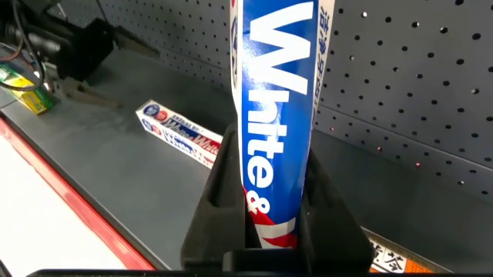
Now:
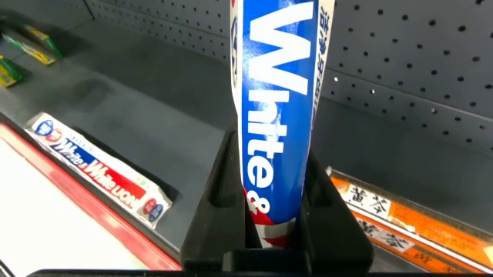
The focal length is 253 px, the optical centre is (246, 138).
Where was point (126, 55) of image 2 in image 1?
[148, 88]
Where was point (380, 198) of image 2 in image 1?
[395, 254]
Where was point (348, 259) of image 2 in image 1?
on the gripper
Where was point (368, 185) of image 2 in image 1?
[384, 240]
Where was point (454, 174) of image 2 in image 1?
[470, 227]
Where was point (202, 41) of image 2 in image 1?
[221, 78]
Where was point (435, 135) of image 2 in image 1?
[450, 185]
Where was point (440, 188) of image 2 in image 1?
[456, 242]
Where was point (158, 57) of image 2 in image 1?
[178, 91]
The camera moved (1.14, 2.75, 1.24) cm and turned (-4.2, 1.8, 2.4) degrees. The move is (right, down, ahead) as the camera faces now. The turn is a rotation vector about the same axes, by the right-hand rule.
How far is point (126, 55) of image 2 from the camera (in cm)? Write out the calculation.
Match in image 1: (148, 88)
Lens distortion: small
Corrected for the turn = (148, 88) rotated by (4.2, -1.8, -2.4) degrees = (135, 72)
Parallax in y = 72 - 55 = 17 px
Pixels from centre = 72 - 138 = -66 px
Depth = (focal length * move down - pixels from centre * move ahead) / parallax = (253 * 2.75 - (-66) * 1.24) / 17 = (695.75 - (-81.84)) / 17 = 777.59 / 17 = 45.7 cm
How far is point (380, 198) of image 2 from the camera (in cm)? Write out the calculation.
Match in image 1: (395, 254)
Lens distortion: small
Corrected for the turn = (395, 254) rotated by (4.2, -1.8, -2.4) degrees = (385, 225)
Parallax in y = 225 - 198 = 27 px
Pixels from centre = 225 - 138 = 87 px
Depth = (focal length * move down - pixels from centre * move ahead) / parallax = (253 * 2.75 - 87 * 1.24) / 27 = (695.75 - 107.88) / 27 = 587.87 / 27 = 21.8 cm
